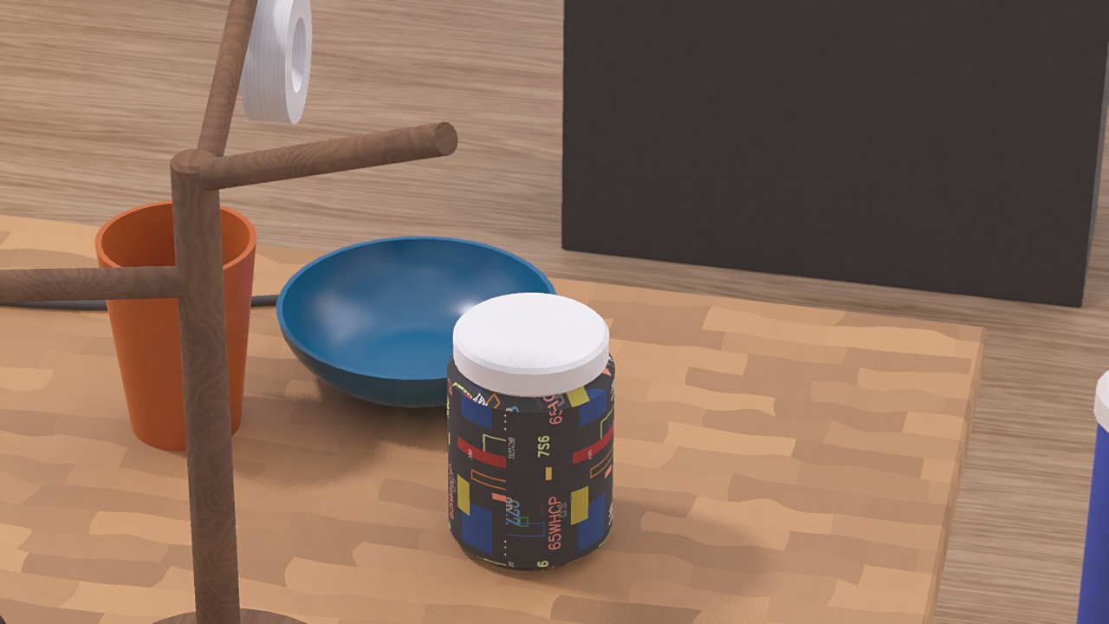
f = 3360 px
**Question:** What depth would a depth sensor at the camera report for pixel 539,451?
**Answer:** About 1.50 m.

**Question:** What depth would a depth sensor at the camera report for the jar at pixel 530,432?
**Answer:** About 1.50 m.

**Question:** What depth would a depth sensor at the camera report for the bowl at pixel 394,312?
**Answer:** About 1.73 m.

